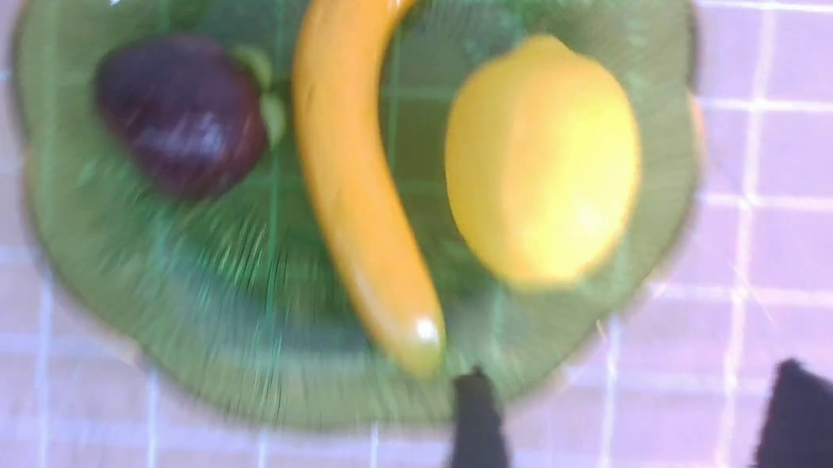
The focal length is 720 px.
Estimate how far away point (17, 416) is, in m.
0.33
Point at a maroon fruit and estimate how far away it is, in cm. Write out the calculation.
Pixel: (175, 90)
Opposite edges: (136, 43), (240, 180)
Size in pixels = √((240 − 136)² + (180 − 43)²) = 172 px
True size ≈ 6.2 cm
Depth = focal length × true size ÷ size in pixels = 720 × 6.2 ÷ 172 = 26.0 cm
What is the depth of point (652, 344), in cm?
30.8
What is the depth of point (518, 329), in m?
0.31
